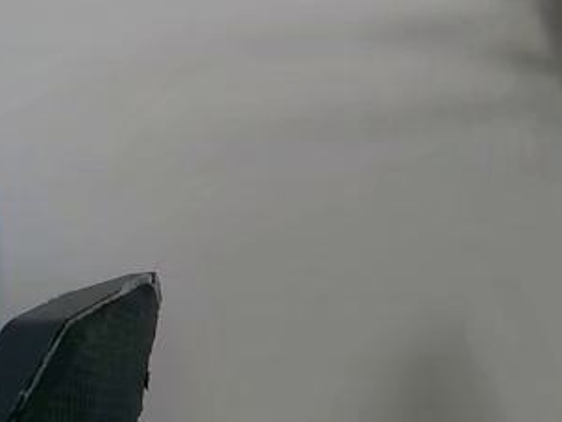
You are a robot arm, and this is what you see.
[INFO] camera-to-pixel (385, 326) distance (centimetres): 15.3
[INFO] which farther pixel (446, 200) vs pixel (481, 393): pixel (446, 200)
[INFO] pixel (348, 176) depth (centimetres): 18.2
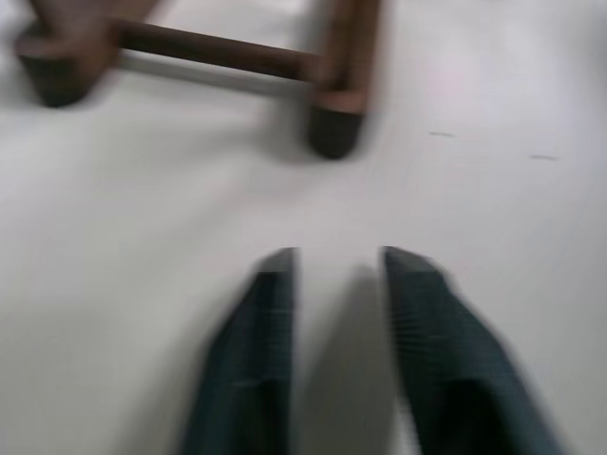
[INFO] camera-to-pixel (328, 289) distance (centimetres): 10.3
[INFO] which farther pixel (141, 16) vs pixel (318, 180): pixel (141, 16)
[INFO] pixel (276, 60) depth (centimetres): 13.6
